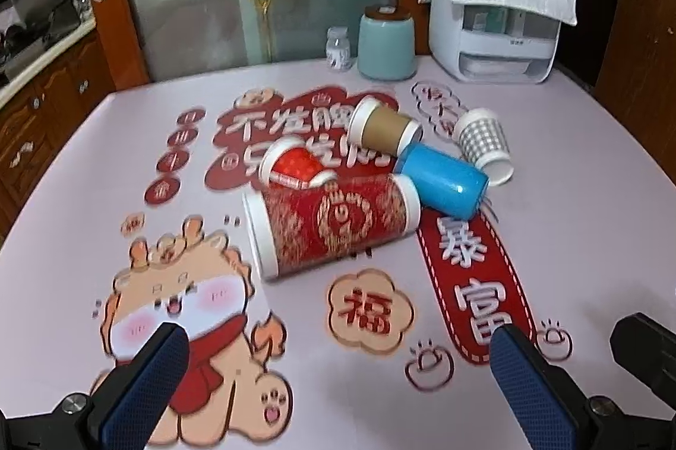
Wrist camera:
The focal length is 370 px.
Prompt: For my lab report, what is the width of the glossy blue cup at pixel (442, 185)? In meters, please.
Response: Somewhere near 0.065 m.

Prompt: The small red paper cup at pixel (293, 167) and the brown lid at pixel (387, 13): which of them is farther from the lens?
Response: The brown lid lies farther out.

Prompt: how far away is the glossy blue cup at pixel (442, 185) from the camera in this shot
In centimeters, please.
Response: Around 39.6 cm.

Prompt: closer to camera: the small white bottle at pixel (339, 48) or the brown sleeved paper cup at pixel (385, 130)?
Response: That would be the brown sleeved paper cup.

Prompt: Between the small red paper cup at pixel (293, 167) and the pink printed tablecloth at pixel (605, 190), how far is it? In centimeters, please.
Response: ~46.7 cm

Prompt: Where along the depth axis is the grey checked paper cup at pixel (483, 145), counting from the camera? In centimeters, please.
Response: The grey checked paper cup at pixel (483, 145) sits about 43.5 cm away.

